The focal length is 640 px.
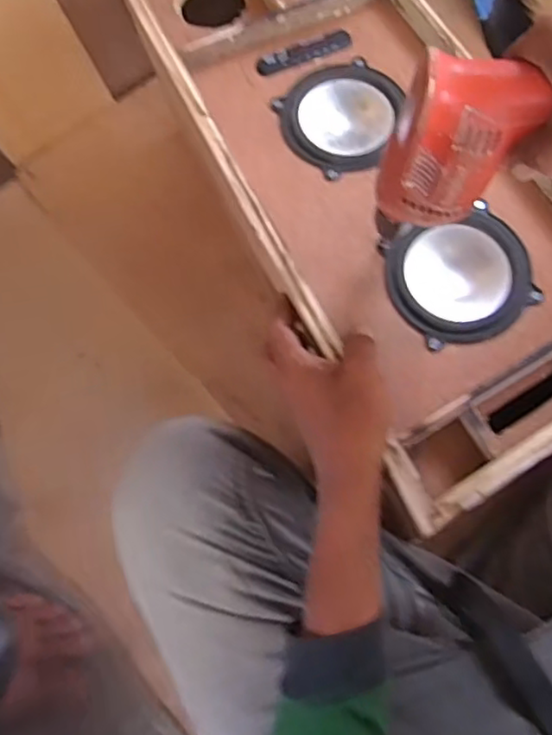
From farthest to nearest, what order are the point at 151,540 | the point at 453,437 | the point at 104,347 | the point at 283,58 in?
the point at 104,347
the point at 283,58
the point at 151,540
the point at 453,437

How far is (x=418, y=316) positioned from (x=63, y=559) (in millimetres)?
486

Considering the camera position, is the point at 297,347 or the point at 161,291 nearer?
the point at 297,347

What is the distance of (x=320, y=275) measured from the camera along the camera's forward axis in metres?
0.549

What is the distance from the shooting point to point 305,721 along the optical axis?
469 millimetres

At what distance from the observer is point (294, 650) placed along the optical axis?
47.8 cm

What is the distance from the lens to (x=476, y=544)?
686mm

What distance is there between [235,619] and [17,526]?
14.77 inches

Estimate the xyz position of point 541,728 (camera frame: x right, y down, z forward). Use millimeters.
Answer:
(205, 261, 533)

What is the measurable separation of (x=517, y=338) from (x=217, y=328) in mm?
428

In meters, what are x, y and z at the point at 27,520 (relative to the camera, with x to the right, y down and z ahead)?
(-0.257, 0.147, 0.829)

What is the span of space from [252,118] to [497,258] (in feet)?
0.879

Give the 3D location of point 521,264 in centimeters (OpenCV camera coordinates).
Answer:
(21.2, -8.8, 52.6)

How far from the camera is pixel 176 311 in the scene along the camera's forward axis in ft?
2.786

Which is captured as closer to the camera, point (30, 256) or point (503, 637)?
point (503, 637)

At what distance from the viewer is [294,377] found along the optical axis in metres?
0.487

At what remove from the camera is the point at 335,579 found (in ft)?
1.550

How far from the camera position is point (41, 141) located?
3.029 ft

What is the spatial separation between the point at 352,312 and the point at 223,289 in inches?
13.80

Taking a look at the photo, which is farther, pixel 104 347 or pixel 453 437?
pixel 104 347

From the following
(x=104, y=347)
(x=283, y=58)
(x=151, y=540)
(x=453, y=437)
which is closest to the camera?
(x=453, y=437)

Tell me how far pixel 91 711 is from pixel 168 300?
1.357ft

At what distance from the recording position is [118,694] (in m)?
0.765
